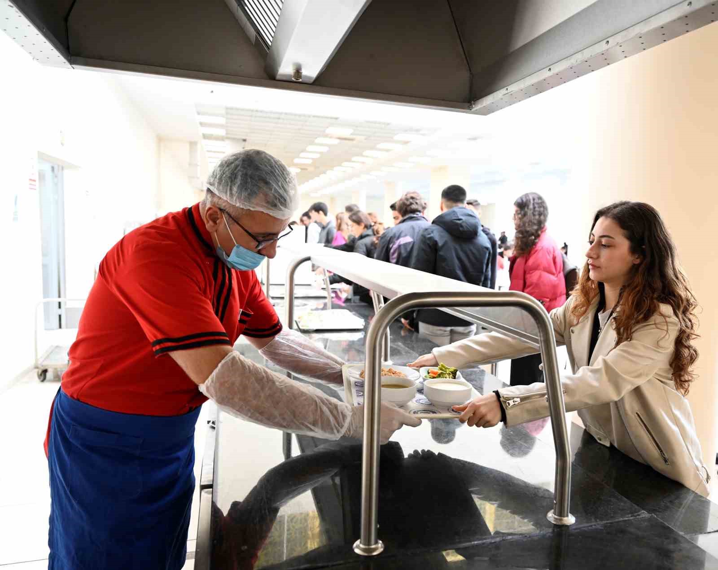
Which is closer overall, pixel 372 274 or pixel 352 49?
pixel 372 274

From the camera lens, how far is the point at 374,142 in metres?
10.0

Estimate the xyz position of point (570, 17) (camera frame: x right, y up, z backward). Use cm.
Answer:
(43, 54, -104)

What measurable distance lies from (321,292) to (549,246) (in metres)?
1.69

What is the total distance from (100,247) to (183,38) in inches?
218

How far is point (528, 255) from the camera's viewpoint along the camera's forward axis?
335 cm

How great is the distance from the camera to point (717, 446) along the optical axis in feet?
9.32

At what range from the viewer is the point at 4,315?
12.5ft

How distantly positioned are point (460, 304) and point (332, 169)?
1494 cm

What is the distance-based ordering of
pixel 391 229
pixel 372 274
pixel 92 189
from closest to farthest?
pixel 372 274 → pixel 391 229 → pixel 92 189

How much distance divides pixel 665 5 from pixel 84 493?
4.73 feet

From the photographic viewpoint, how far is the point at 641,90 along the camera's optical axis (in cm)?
295

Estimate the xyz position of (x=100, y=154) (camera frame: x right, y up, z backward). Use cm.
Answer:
(-305, 154, -611)

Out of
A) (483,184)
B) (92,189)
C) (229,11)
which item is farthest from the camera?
(483,184)

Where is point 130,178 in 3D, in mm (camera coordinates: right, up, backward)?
(-3534, 1640, -7980)

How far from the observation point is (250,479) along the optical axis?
1076 mm

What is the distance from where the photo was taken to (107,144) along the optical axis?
648 cm

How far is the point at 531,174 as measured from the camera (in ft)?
44.1

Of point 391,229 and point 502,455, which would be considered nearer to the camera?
point 502,455

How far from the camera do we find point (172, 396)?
113 centimetres

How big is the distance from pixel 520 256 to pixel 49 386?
3620mm

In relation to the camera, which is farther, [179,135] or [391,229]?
[179,135]

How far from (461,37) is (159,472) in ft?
4.58
